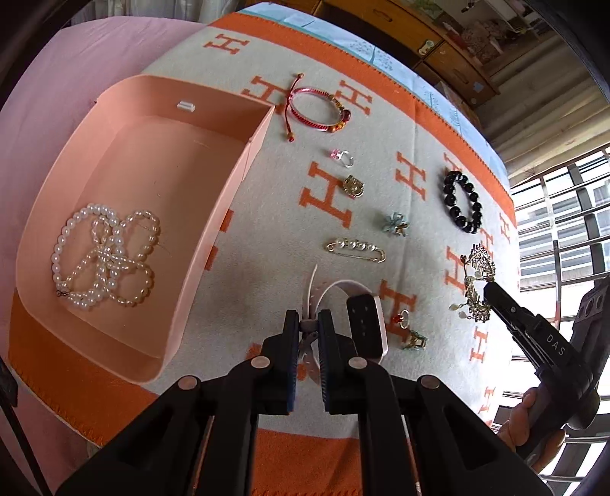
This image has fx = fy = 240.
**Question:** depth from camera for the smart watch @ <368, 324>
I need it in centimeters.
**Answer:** About 13.2 cm from the camera.

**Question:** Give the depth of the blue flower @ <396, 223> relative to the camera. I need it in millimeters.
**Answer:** It's 194 mm away.

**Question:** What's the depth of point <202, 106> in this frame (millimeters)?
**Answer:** That's 131 mm.

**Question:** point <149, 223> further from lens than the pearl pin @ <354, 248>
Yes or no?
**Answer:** No

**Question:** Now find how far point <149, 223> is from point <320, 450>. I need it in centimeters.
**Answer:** Roughly 21.6 cm in a straight line.

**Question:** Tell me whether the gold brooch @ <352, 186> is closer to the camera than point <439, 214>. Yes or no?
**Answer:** Yes

